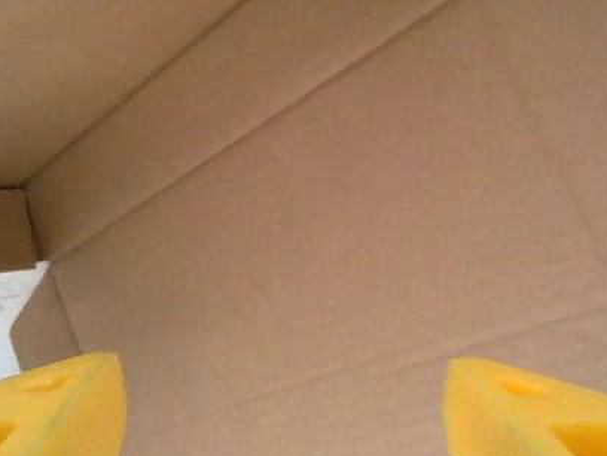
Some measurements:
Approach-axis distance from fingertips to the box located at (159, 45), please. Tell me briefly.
Something like 18.8 centimetres.
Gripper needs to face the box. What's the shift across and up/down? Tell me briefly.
Approximately 5.7 centimetres left and 0.9 centimetres up.
